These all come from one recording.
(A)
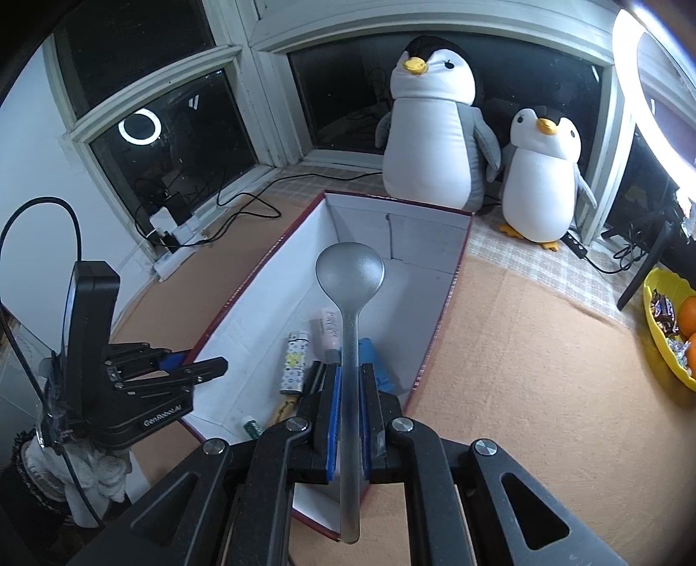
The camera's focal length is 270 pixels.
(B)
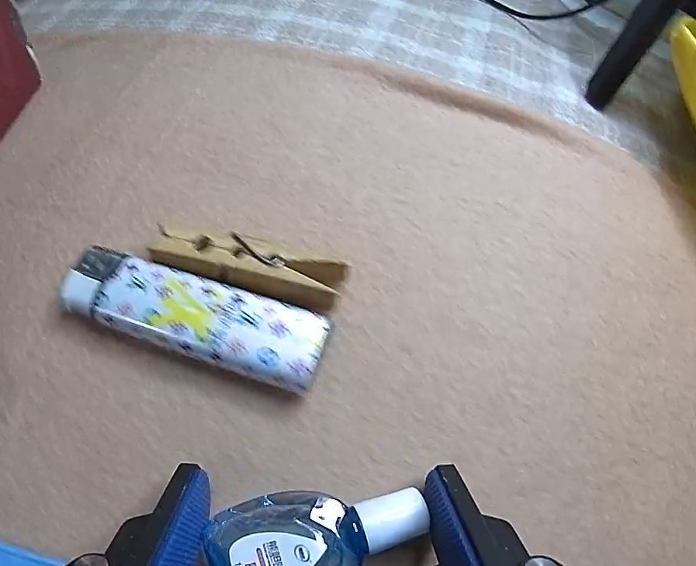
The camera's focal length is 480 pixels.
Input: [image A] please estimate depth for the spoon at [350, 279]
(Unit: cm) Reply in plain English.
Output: The spoon at [350, 279] lies at roughly 13.7 centimeters from the camera.
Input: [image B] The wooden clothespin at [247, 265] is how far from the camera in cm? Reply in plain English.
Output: The wooden clothespin at [247, 265] is at a depth of 13.5 centimeters.
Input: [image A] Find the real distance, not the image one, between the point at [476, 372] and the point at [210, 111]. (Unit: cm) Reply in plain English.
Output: From the point at [476, 372] to the point at [210, 111] it is 73.8 centimeters.
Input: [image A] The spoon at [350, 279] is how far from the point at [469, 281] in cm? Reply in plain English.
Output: The vector from the point at [469, 281] to the spoon at [350, 279] has a length of 24.9 centimeters.
